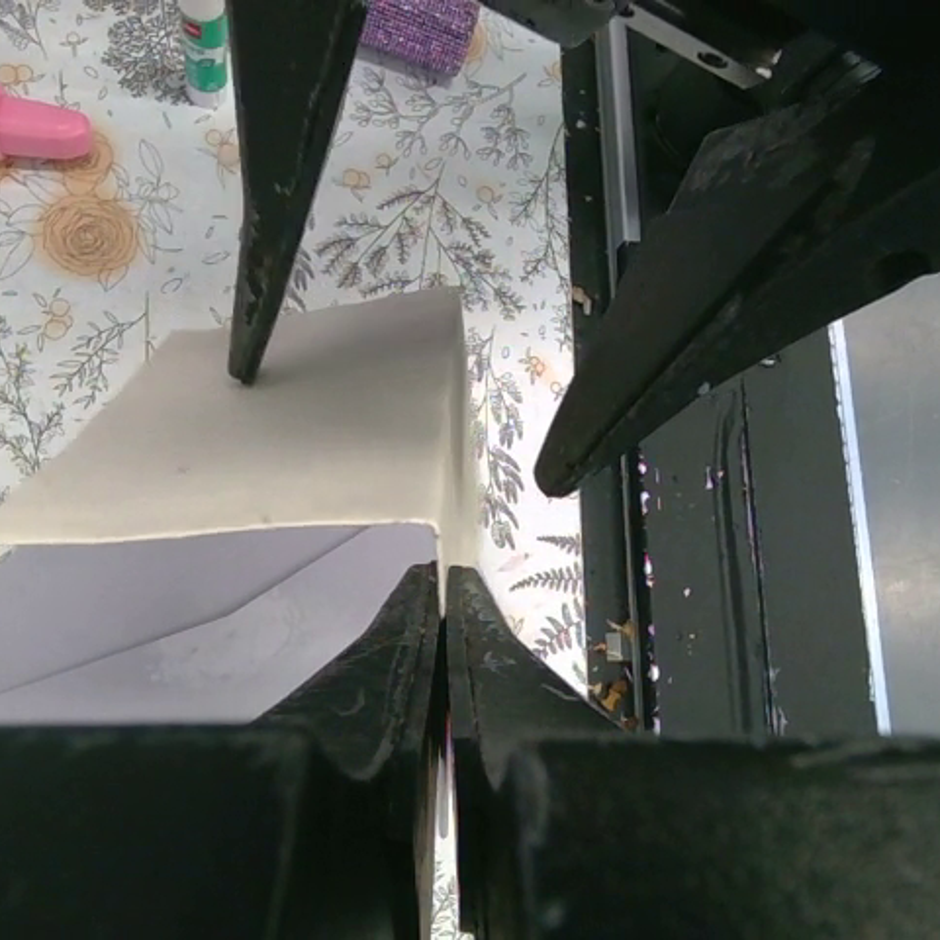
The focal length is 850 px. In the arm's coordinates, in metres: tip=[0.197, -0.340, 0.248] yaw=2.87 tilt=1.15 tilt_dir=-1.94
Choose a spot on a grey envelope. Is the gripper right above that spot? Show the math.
Grey envelope: at (171, 627)
Going straight down, the gripper lands at: (334, 660)
Offset right in the picture ~ -0.069 m
Offset up in the picture ~ 0.013 m
Picture right, in the arm's axes = (cos(yaw), sin(yaw)) = (cos(2.87), sin(2.87)) = (-0.963, 0.268)
Picture up, in the arm's axes = (-sin(yaw), cos(yaw)) = (-0.268, -0.963)
Move = offset right * picture right + offset up * picture up = -0.069 * (-0.963, 0.268) + 0.013 * (-0.268, -0.963) = (0.063, -0.031) m
Goal = tip + move = (0.197, -0.340) + (0.063, -0.031) = (0.260, -0.371) m
Distance to move = sqrt(0.063**2 + (-0.031)**2) = 0.070 m
Lined up (within 0.02 m)? 0.070 >= 0.02, so no
